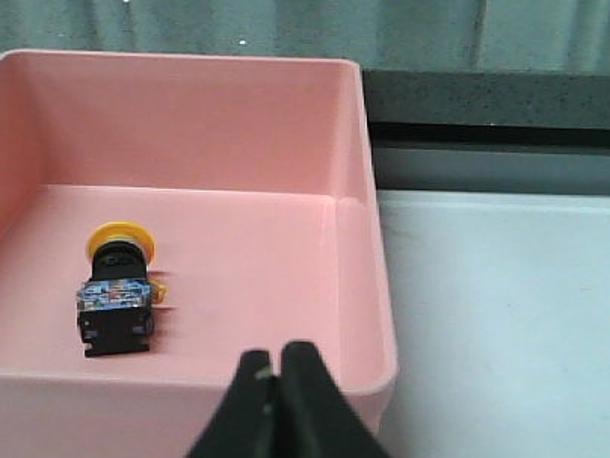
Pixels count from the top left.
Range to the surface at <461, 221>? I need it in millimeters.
517

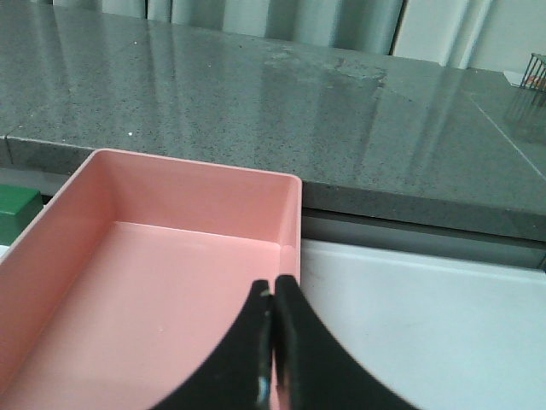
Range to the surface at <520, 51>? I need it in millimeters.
1012

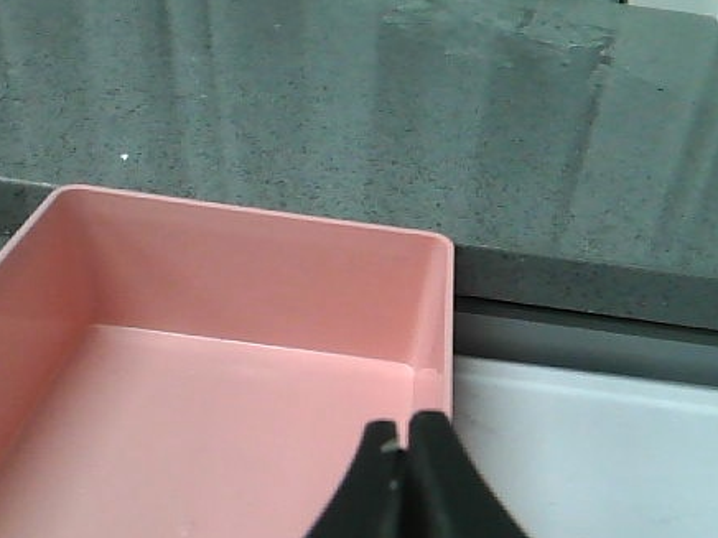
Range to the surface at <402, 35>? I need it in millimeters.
818

